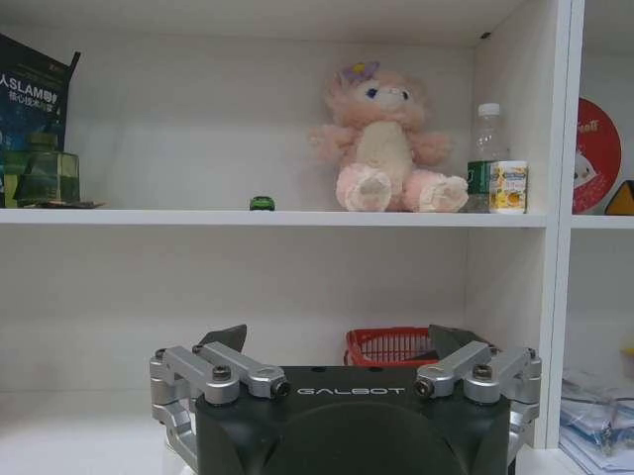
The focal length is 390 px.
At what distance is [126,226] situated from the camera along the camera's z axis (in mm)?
726

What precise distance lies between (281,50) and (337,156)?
0.816ft

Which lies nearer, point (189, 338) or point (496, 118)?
point (496, 118)

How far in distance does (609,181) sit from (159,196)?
837 mm

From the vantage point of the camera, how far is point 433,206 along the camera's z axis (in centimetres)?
57.1

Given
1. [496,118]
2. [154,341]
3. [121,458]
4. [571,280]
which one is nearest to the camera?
[121,458]

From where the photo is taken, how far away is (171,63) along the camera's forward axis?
2.333 feet

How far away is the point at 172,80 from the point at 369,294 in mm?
548

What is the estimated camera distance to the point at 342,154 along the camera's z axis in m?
0.652

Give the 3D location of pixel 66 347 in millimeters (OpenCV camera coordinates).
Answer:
(-477, 198, 736)

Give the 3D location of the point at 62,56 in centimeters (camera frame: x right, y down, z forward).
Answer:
(-45.8, -33.7, 69.6)

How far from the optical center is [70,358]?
73.9 cm

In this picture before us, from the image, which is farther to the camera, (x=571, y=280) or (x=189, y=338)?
(x=571, y=280)

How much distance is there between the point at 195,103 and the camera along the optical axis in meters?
0.721

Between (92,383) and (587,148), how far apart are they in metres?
1.028

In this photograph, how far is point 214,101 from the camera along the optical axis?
28.48 inches

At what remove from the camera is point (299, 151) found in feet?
2.438

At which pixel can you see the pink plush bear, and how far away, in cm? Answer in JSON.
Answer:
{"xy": [385, 139], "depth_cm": 63.6}
